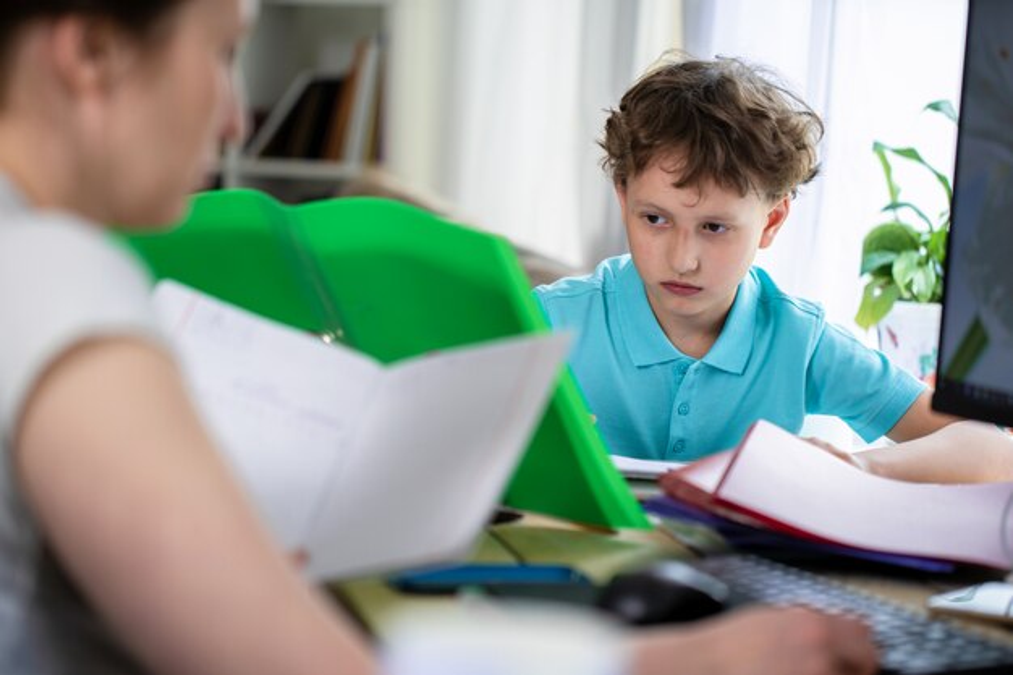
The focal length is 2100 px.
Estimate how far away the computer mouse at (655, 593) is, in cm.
99.5
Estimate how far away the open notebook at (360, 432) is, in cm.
109.4
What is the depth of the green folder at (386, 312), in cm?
125.8
